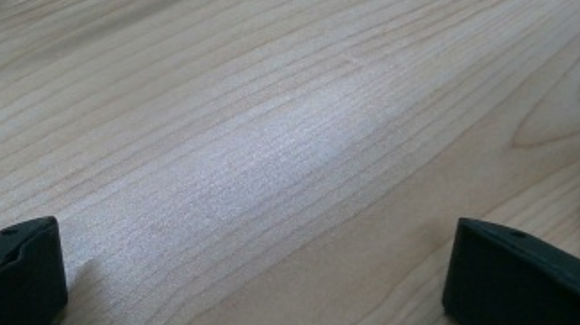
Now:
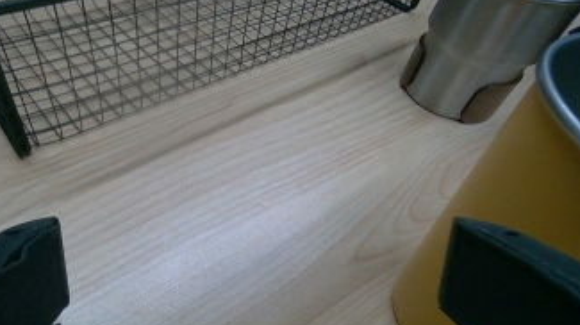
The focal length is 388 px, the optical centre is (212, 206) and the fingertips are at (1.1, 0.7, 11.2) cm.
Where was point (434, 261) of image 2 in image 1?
out of view
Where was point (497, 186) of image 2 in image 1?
out of view
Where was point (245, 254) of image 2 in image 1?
[328, 137]
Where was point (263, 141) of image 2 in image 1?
out of view
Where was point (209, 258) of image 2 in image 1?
[270, 143]
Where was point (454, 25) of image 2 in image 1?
out of view
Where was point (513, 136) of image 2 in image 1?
out of view
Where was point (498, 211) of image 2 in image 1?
out of view
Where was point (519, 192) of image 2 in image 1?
out of view
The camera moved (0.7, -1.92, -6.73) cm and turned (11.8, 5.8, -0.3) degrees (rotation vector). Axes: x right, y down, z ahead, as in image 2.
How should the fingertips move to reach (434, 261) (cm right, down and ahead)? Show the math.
Match in image 1: out of view, so can't triangulate
Depth by eye ≈ 13.9 cm
Right of the camera = (x - centre x) × depth / focal length = (434 - 212) × 13.9 / 388 = 8.0 cm
Down from the camera = (y - centre y) × depth / focal length = (261 - 206) × 13.9 / 388 = 2.0 cm
Offset = (right, down, depth) - fingertips = (8.0, 2.0, 13.9) - (1.1, 0.7, 11.2) = (6.9, 1.3, 2.7) cm
Between the fingers? no
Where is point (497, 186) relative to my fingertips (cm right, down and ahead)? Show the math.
Match in image 1: out of view, so can't triangulate
Depth by eye ≈ 10.5 cm
Right of the camera = (x - centre x) × depth / focal length = (497 - 212) × 10.5 / 388 = 7.7 cm
Down from the camera = (y - centre y) × depth / focal length = (186 - 206) × 10.5 / 388 = -0.5 cm
Offset = (right, down, depth) - fingertips = (7.7, -0.5, 10.5) - (1.1, 0.7, 11.2) = (6.6, -1.2, -0.7) cm
Between the fingers? no
